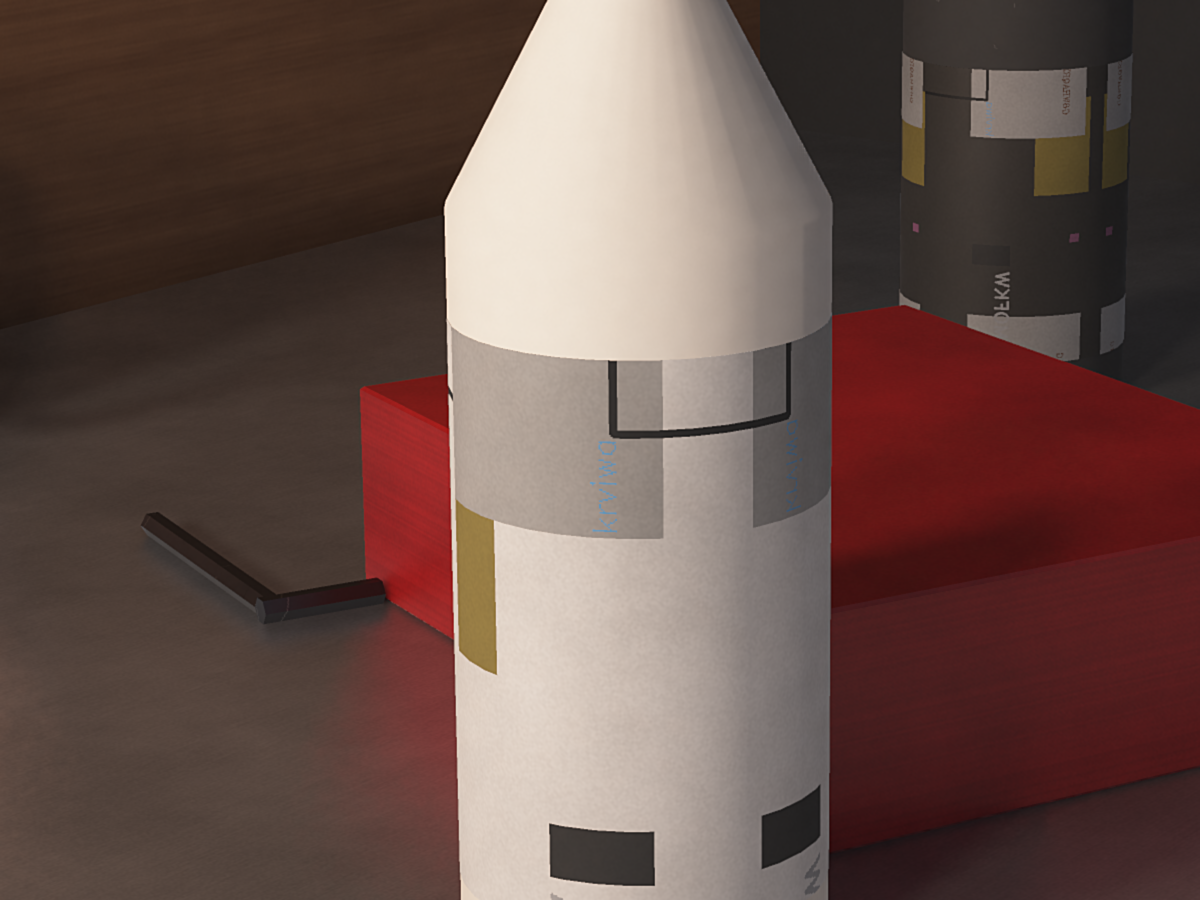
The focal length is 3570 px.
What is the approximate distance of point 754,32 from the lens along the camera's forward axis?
142.3 cm

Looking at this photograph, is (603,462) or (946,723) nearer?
(603,462)

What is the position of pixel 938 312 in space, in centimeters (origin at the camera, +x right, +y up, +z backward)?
(9.6, 3.9, -101.2)

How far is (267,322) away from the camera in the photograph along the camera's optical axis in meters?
1.126

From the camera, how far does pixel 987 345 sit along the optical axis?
0.882 metres

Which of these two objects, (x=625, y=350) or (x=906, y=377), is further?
(x=906, y=377)

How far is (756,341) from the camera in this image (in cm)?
60.3

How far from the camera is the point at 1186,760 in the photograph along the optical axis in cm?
74.1

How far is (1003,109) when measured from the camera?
3.238 ft

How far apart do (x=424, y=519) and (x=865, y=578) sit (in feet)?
0.515

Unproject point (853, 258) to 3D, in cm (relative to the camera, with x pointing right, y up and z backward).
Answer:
(8.5, 6.5, -120.3)

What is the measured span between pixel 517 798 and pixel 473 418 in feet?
0.224

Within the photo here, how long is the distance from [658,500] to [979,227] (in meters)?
0.412

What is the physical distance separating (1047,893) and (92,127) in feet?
1.853

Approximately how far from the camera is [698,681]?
0.614 metres

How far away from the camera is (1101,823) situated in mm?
715

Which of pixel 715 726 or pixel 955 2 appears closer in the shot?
pixel 715 726
